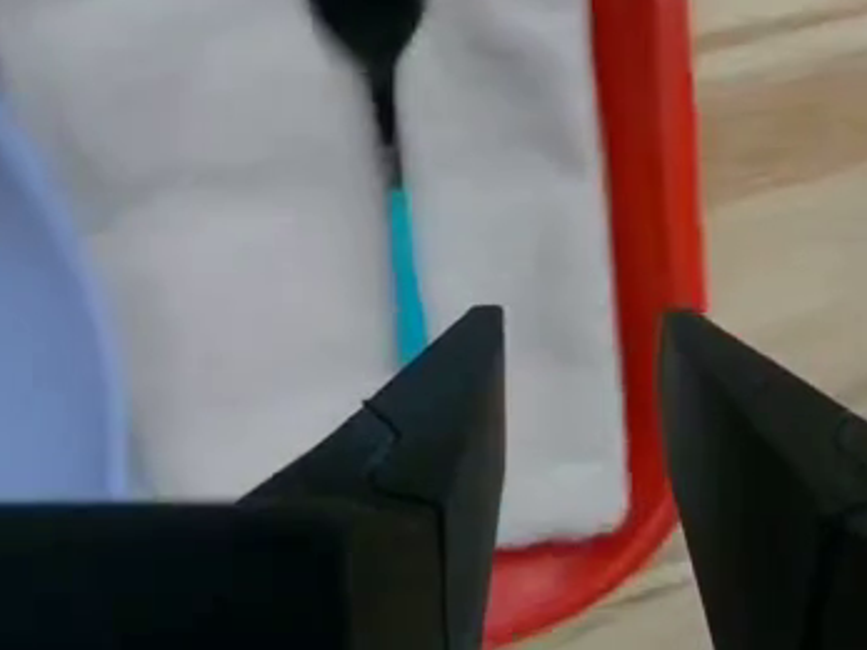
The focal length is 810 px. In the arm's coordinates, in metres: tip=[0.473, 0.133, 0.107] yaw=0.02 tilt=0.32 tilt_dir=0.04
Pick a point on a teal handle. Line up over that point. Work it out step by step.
Teal handle: at (406, 266)
Spot straight below the gripper: (438, 165)
Gap right in the picture ≈ -0.009 m
Gap up in the picture ≈ -0.026 m
Picture right, in the arm's axes = (cos(yaw), sin(yaw)) = (cos(0.02), sin(0.02)) = (1.000, 0.020)
Picture up, in the arm's axes = (-sin(yaw), cos(yaw)) = (-0.020, 1.000)
Move = gap right × picture right + gap up × picture up = -0.009 × (1.000, 0.020) + (-0.026) × (-0.020, 1.000) = (-0.008, -0.026) m
Target = tip + move = (0.473, 0.133) + (-0.008, -0.026) = (0.465, 0.107) m
Length of the move = √((-0.008)² + (-0.026)²) = 0.027 m
Lined up already (within 0.02 m)? 0.027 ≥ 0.02, so no
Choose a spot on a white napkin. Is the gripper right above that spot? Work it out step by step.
White napkin: at (188, 128)
Spot straight below the gripper: (438, 165)
Gap right in the picture ≈ -0.055 m
Gap up in the picture ≈ 0.013 m
Picture right, in the arm's axes = (cos(yaw), sin(yaw)) = (cos(0.02), sin(0.02)) = (1.000, 0.020)
Picture up, in the arm's axes = (-sin(yaw), cos(yaw)) = (-0.020, 1.000)
Move = gap right × picture right + gap up × picture up = -0.055 × (1.000, 0.020) + 0.013 × (-0.020, 1.000) = (-0.055, 0.012) m
Target = tip + move = (0.473, 0.133) + (-0.055, 0.012) = (0.418, 0.145) m
Length of the move = √((-0.055)² + 0.012²) = 0.056 m
Lined up (within 0.02 m)? 0.056 ≥ 0.02, so no
